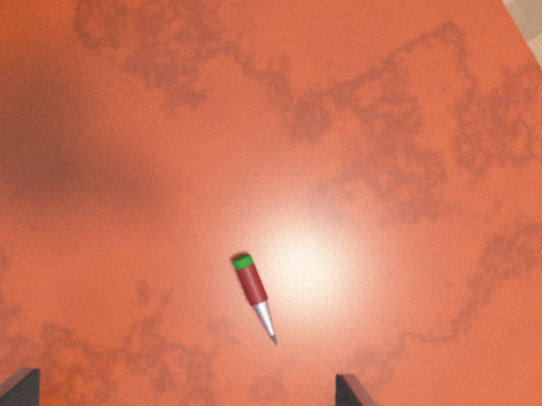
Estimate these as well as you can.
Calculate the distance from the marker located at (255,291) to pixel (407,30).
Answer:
That's roughly 0.283 m.
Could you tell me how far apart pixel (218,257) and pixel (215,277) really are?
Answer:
Best guess: 0.019 m.
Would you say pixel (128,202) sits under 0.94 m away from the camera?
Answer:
Yes
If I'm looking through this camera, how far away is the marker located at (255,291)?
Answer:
About 0.395 m.
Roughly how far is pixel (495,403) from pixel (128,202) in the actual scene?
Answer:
roughly 0.397 m
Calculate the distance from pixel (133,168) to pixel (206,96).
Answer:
About 0.095 m.
